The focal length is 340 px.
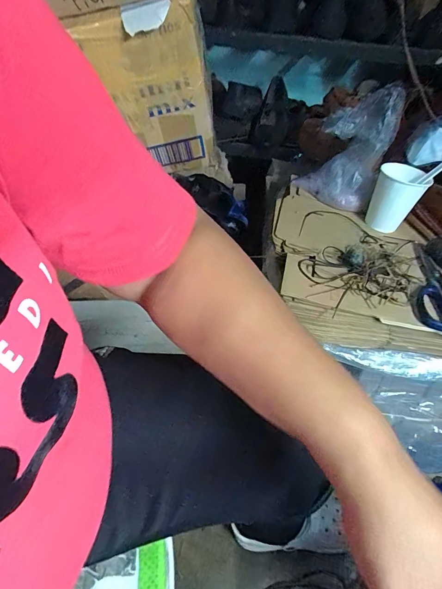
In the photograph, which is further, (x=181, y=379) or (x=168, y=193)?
(x=181, y=379)

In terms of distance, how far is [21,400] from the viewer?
0.148 meters

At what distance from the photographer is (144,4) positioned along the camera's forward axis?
36.0 cm

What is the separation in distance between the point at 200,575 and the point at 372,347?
49.1 cm

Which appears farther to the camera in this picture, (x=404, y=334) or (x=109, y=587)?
(x=109, y=587)

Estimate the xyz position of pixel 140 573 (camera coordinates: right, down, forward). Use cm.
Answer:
(-11.0, 38.2, 46.1)

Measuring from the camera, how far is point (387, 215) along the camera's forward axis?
20.88 inches

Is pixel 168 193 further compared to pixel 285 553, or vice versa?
pixel 285 553

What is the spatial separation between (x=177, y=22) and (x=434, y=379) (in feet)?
1.628

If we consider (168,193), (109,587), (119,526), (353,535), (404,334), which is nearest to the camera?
(353,535)

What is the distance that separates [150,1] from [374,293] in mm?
415

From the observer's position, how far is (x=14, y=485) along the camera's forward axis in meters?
0.152

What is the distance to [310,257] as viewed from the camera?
18.25 inches

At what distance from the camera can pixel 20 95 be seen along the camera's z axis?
0.482 feet

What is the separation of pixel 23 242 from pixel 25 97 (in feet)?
0.208

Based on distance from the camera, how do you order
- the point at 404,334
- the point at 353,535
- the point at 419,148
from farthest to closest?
the point at 419,148
the point at 404,334
the point at 353,535

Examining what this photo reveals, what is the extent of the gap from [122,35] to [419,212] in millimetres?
485

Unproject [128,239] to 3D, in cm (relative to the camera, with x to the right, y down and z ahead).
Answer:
(-5.8, -3.4, 21.0)

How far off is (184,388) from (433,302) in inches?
12.58

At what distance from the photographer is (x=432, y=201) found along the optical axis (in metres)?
0.533

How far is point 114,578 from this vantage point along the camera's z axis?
456 mm

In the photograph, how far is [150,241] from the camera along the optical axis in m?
0.222

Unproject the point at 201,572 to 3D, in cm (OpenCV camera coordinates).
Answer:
(-3.3, 47.1, 57.2)
